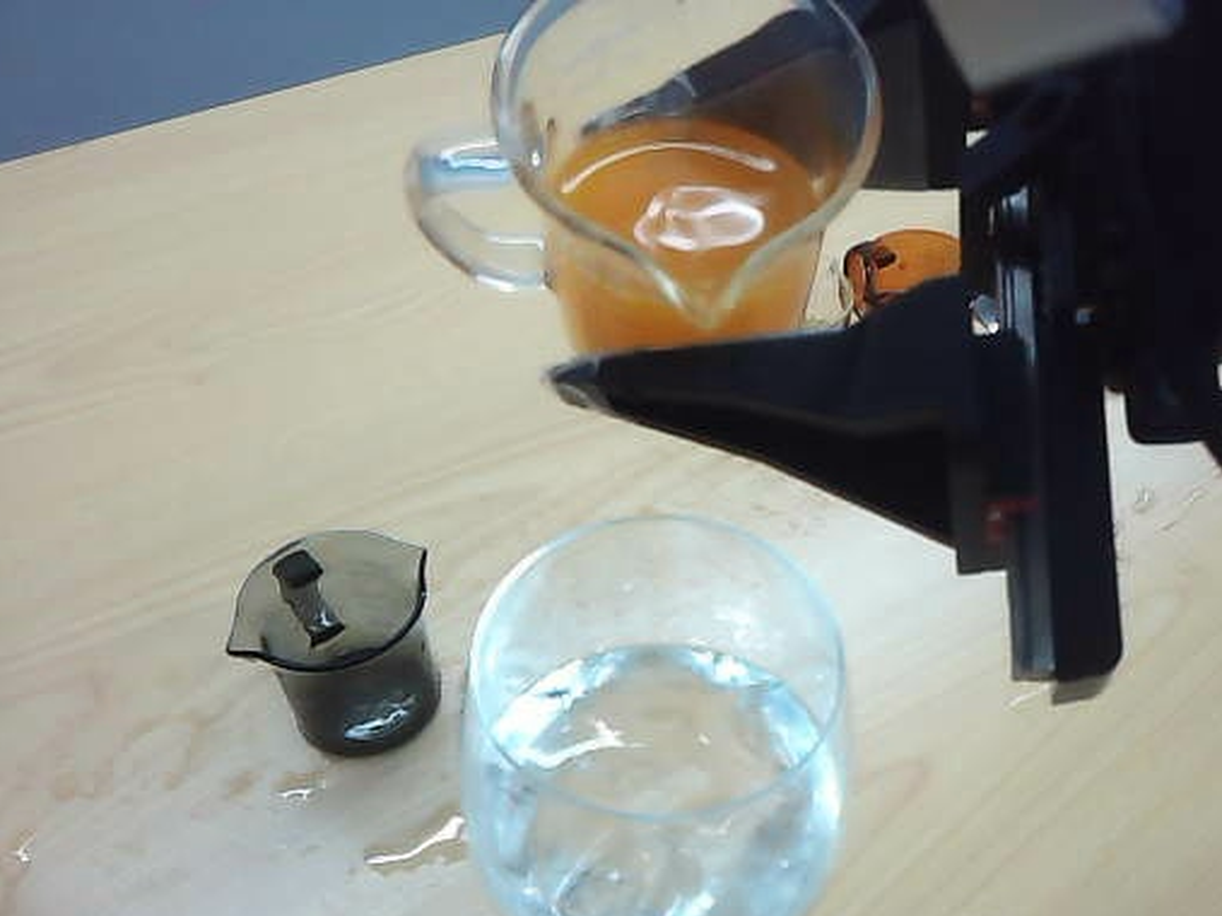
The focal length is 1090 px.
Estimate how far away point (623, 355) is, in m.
0.195
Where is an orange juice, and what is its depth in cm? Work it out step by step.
Location: (695, 191)
Endpoints: (675, 119), (692, 341)
Size in pixels = sqrt((692 - 675)**2 + (341 - 119)**2) = 223 px
Physical size ~ 3.9 cm
Depth = focal length * physical size / size in pixels = 1090 * 3.9 / 223 = 19.1 cm
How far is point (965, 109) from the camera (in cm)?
20.4
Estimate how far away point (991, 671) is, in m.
0.435
